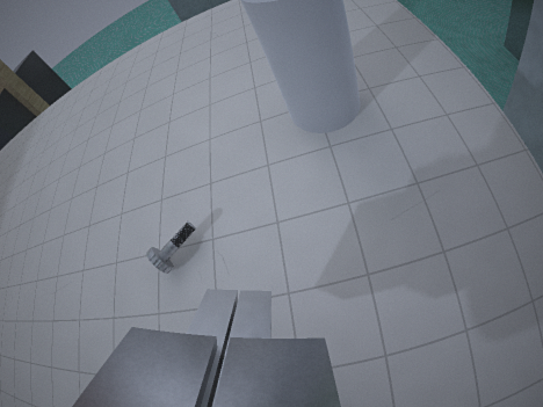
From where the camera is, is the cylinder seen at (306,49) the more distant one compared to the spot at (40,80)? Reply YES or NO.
NO
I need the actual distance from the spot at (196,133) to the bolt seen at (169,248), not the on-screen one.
0.078 m
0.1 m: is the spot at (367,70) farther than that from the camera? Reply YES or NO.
YES
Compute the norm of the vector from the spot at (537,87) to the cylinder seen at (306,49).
0.542 m
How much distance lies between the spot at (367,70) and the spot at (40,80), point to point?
1.938 m
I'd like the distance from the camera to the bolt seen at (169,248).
0.128 m
